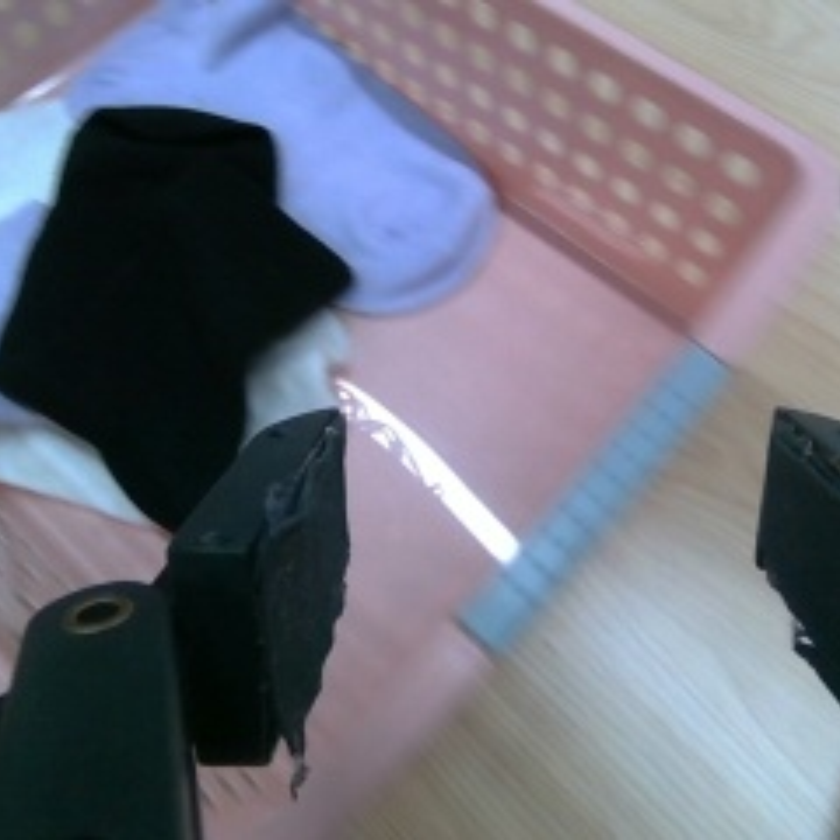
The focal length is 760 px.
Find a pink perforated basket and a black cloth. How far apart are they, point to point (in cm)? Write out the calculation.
Pink perforated basket: at (666, 197), depth: about 22.7 cm
Black cloth: at (176, 274), depth: about 24.5 cm
Gap in the image plane: about 15.5 cm
Depth gap = 24.5 - 22.7 = 1.8 cm
Straight-line distance = sqrt(gap in the image plane^2 + depth gap^2) = sqrt(15.5^2 + 1.8^2) = 15.6 cm
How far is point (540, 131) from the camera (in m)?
0.243
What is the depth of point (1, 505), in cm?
23.6
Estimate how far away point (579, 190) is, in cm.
25.1
